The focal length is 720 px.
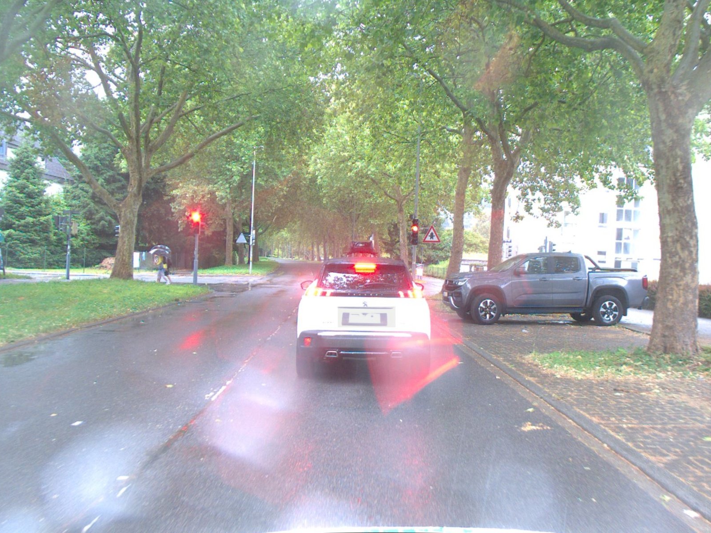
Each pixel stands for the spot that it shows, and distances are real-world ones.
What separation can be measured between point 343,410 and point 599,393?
3.06 meters

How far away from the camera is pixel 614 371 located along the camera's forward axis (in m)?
9.79

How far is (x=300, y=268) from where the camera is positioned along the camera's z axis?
354 inches

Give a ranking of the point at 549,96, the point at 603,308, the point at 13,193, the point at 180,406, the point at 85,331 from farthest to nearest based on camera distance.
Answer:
the point at 13,193
the point at 603,308
the point at 549,96
the point at 85,331
the point at 180,406

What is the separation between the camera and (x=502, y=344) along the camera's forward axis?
13.6 metres

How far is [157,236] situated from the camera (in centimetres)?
7044

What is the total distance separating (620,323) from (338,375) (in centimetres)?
1118

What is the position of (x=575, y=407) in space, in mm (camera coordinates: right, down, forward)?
(2351, 1446, 7614)

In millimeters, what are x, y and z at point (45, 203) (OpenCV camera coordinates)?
(-22458, -4397, 52917)

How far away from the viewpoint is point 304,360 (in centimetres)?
895

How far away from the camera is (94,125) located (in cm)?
3227

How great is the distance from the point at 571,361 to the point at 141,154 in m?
24.1

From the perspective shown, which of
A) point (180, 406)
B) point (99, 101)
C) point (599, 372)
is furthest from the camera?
point (99, 101)

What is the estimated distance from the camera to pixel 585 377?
9.47 meters

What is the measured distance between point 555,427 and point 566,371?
324 centimetres

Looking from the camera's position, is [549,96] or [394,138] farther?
[394,138]

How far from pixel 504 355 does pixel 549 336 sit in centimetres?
397

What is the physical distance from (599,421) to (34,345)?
9.46 meters

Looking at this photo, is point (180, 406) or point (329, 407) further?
point (329, 407)

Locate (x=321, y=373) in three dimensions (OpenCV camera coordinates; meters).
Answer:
(-0.44, 1.32, 9.31)

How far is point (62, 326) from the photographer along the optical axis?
14.0 m

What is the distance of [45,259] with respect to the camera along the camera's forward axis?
53679 mm

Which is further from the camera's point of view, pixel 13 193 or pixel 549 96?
pixel 13 193
